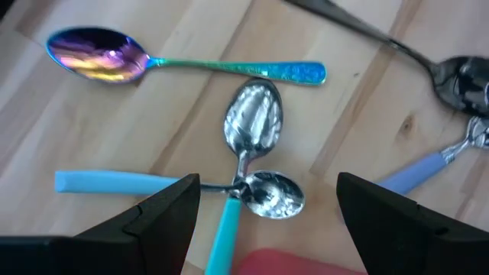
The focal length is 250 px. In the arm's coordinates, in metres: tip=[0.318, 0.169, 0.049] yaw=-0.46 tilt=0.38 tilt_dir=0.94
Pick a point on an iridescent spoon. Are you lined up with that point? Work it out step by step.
Iridescent spoon: pixel (95, 52)
Spot straight below the gripper: (258, 172)
Gap right in the picture ≈ -0.100 m
Gap up in the picture ≈ 0.074 m
Picture right, in the arm's axes = (cos(yaw), sin(yaw)) = (cos(-0.46), sin(-0.46)) = (0.896, -0.444)
Picture up, in the arm's axes = (-sin(yaw), cos(yaw)) = (0.444, 0.896)
Move = gap right × picture right + gap up × picture up = -0.100 × (0.896, -0.444) + 0.074 × (0.444, 0.896) = (-0.057, 0.111) m
Goal = tip + move = (0.318, 0.169) + (-0.057, 0.111) = (0.261, 0.280) m
Distance to move = √((-0.057)² + 0.111²) = 0.125 m
Lined up (within 0.02 m)? 0.125 ≥ 0.02, so no
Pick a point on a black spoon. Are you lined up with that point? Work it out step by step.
Black spoon: pixel (459, 75)
Spot straight below the gripper: (258, 172)
Gap right in the picture ≈ 0.144 m
Gap up in the picture ≈ 0.066 m
Picture right, in the arm's axes = (cos(yaw), sin(yaw)) = (cos(-0.46), sin(-0.46)) = (0.896, -0.444)
Picture up, in the arm's axes = (-sin(yaw), cos(yaw)) = (0.444, 0.896)
Move = gap right × picture right + gap up × picture up = 0.144 × (0.896, -0.444) + 0.066 × (0.444, 0.896) = (0.158, -0.005) m
Goal = tip + move = (0.318, 0.169) + (0.158, -0.005) = (0.476, 0.164) m
Distance to move = √(0.158² + (-0.005)²) = 0.158 m
Lined up (within 0.02 m)? 0.158 ≥ 0.02, so no
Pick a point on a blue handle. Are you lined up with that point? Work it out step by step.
Blue handle: pixel (219, 262)
Spot straight below the gripper: (258, 172)
Gap right in the picture ≈ -0.024 m
Gap up in the picture ≈ -0.059 m
Picture right, in the arm's axes = (cos(yaw), sin(yaw)) = (cos(-0.46), sin(-0.46)) = (0.896, -0.444)
Picture up, in the arm's axes = (-sin(yaw), cos(yaw)) = (0.444, 0.896)
Move = gap right × picture right + gap up × picture up = -0.024 × (0.896, -0.444) + (-0.059) × (0.444, 0.896) = (-0.048, -0.042) m
Goal = tip + move = (0.318, 0.169) + (-0.048, -0.042) = (0.270, 0.127) m
Distance to move = √((-0.048)² + (-0.042)²) = 0.064 m
Lined up (within 0.02 m)? 0.064 ≥ 0.02, so no
